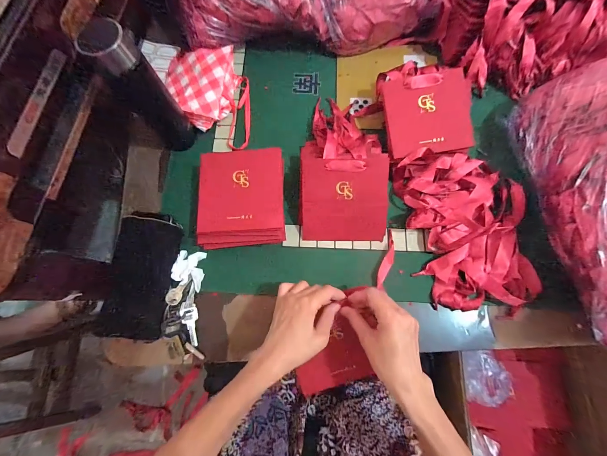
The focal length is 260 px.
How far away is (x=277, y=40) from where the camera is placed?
54.5 centimetres

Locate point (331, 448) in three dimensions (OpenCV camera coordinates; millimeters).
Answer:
(45, 352, 411)

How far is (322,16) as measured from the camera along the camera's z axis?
0.502 meters

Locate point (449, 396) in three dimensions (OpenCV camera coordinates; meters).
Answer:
(0.267, 0.307, 0.469)

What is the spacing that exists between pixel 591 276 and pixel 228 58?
0.661 metres

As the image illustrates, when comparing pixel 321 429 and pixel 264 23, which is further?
pixel 264 23

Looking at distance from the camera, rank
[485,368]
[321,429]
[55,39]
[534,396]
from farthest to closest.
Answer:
1. [534,396]
2. [485,368]
3. [321,429]
4. [55,39]

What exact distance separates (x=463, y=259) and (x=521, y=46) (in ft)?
1.338

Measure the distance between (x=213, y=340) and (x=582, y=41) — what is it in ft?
2.740

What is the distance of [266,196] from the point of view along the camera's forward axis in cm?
43.5

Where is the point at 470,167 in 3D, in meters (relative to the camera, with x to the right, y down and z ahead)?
(0.287, -0.104, 0.442)

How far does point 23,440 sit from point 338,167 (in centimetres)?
128.2

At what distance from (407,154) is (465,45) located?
256 mm

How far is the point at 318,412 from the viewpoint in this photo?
485mm

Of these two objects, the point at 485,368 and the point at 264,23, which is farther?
the point at 485,368

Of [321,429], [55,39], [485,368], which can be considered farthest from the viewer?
[485,368]

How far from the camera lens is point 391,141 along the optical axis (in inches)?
17.97

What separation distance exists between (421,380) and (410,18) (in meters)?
0.625

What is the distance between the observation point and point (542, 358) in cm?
65.8

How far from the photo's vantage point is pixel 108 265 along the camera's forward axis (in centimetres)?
43.9

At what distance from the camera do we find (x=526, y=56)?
47.7cm

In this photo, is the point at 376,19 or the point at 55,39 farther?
the point at 376,19

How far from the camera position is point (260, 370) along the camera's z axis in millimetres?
298
